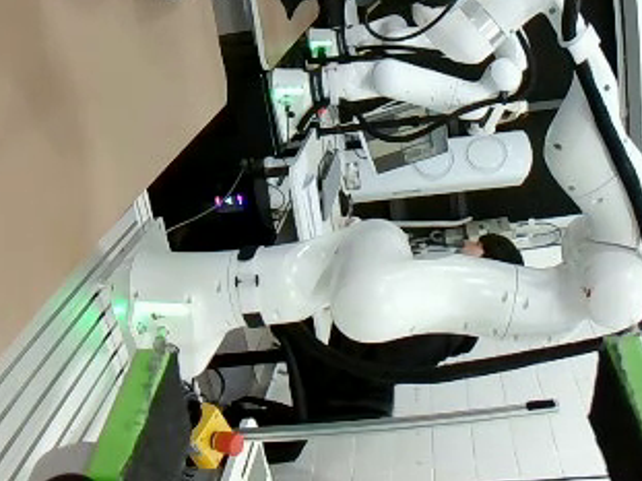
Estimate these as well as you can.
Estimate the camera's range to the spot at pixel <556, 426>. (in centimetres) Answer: 362
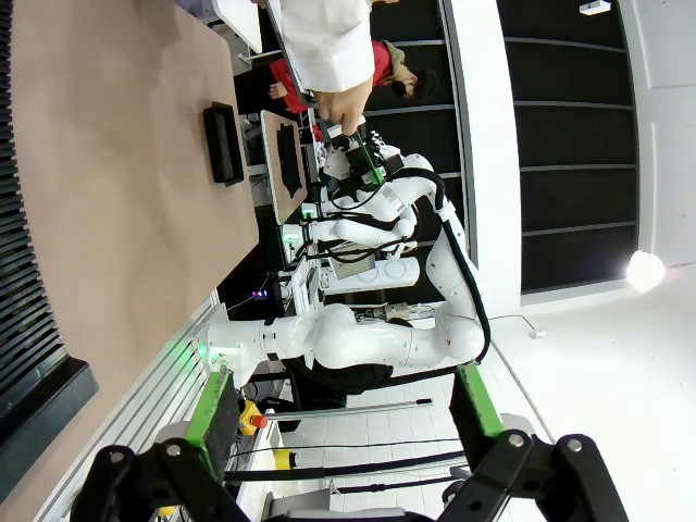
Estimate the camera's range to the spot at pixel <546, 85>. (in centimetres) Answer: 419
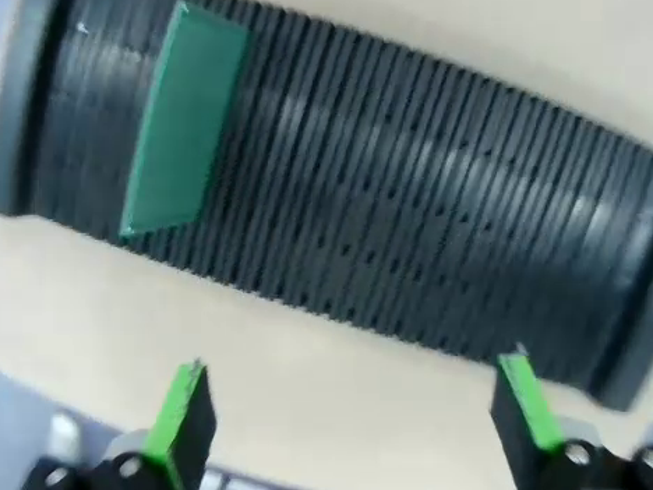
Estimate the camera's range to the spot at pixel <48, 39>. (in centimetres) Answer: 28
